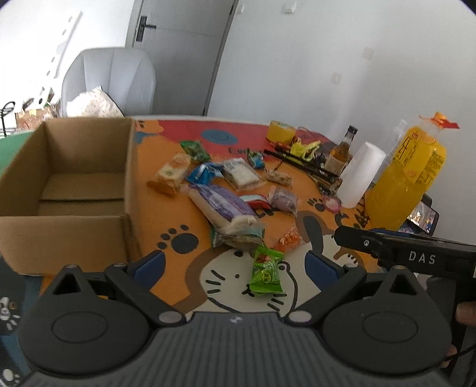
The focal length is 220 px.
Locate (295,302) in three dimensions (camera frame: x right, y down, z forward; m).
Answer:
(0.075, 0.128, 0.246)

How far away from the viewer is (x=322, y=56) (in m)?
0.85

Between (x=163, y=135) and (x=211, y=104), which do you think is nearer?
(x=163, y=135)

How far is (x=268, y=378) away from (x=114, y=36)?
2.05 metres

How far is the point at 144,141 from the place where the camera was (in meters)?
0.44

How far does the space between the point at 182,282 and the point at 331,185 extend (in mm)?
398

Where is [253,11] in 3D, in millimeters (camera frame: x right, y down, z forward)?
(142, -1437, 1234)

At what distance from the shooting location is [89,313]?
2.06 inches

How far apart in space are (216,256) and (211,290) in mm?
50

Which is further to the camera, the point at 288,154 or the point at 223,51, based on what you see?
the point at 223,51

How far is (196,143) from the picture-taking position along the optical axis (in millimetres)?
414

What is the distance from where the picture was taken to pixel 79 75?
2.329ft

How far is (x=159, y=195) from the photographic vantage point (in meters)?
0.33

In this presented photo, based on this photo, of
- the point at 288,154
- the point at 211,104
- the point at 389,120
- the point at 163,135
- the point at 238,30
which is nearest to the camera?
the point at 163,135

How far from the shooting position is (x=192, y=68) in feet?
5.68

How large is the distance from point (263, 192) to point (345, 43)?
864 mm

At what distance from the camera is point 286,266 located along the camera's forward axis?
0.946 feet
